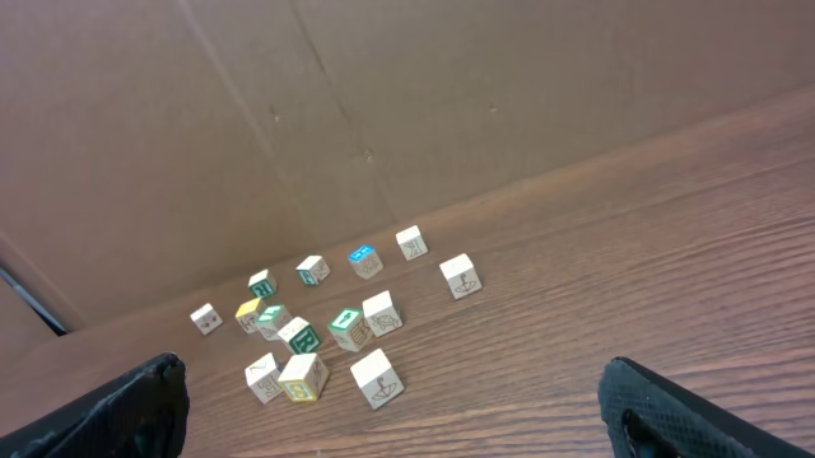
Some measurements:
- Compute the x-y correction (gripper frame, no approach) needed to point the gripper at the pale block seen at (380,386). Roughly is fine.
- left 20 mm, down 183 mm
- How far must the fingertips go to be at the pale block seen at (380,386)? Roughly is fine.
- 256 mm
